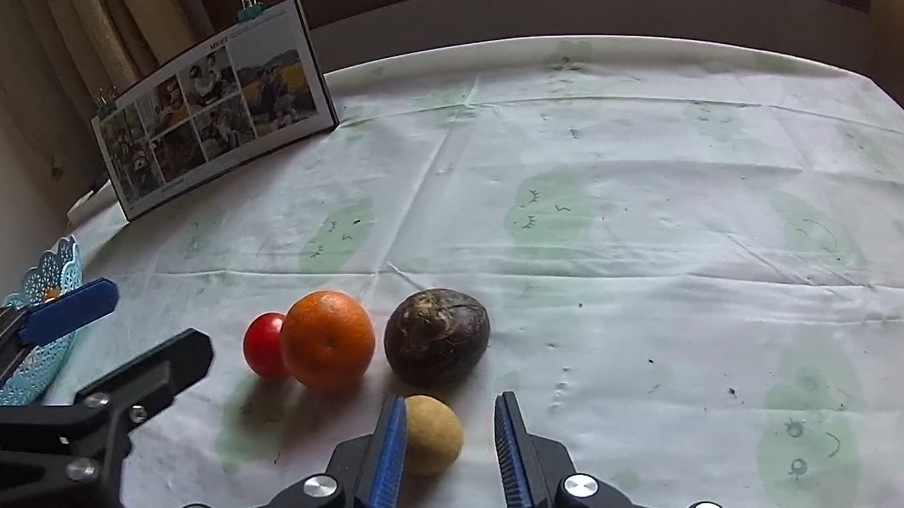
### Which side of the small tan round fruit at (432, 450), left or right in the camera view, faces away from the red tomato at (264, 332)?
right

### Claim one: the dark brown round fruit at (437, 335) sits left of the red tomato at (264, 332). Claim two: the dark brown round fruit at (437, 335) sits right of the red tomato at (264, 332). Which claim is false, the second claim or the first claim?
the first claim

### Suppose the photo is turned upside down. Does the small tan round fruit at (432, 450) end up nearer the top than the red tomato at (264, 332)?
yes

### If the items were listed from top to bottom as they appear in the image, would the small tan round fruit at (432, 450) come after the red tomato at (264, 332)?
yes

